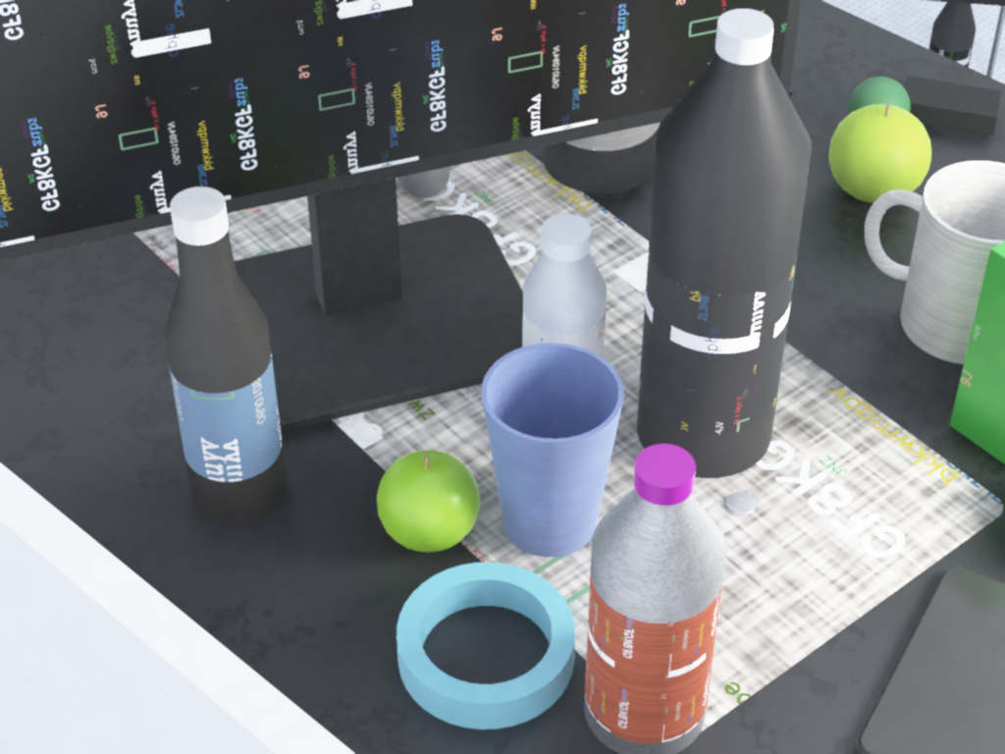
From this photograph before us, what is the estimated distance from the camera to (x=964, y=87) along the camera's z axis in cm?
147.4

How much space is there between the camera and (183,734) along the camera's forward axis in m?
0.772

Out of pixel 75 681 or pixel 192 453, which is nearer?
pixel 75 681

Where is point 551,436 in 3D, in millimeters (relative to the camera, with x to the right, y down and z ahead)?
(30, 37, 1165)

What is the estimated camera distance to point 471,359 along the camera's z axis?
4.151 ft

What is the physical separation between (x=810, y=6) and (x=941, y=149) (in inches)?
8.40

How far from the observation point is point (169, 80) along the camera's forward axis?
3.666ft

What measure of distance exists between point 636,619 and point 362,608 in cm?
22.1

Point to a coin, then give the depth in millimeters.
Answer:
[740,504], 1182 millimeters

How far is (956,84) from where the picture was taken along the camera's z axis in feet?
4.846

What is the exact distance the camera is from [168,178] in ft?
3.820

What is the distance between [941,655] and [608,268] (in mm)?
393

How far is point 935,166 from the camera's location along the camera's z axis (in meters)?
1.433

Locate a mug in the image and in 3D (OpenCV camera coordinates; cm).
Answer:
[945, 252], at (28.7, -8.1, 122.4)

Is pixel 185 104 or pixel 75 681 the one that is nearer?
pixel 75 681

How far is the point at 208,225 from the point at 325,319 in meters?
0.273

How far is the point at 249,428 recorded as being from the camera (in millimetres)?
1121

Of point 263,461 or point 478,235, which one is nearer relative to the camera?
point 263,461

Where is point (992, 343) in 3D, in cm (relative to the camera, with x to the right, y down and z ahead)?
(30.3, -2.1, 116.5)
